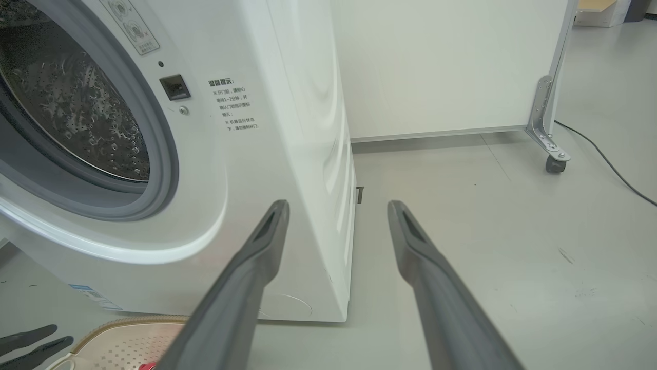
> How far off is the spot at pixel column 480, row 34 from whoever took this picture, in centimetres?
roughly 63.8 cm
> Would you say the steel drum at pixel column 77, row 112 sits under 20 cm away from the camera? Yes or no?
no
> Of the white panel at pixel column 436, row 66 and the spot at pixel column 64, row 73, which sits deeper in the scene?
the white panel at pixel column 436, row 66
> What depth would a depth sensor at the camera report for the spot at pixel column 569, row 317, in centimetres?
roughly 40.3 cm
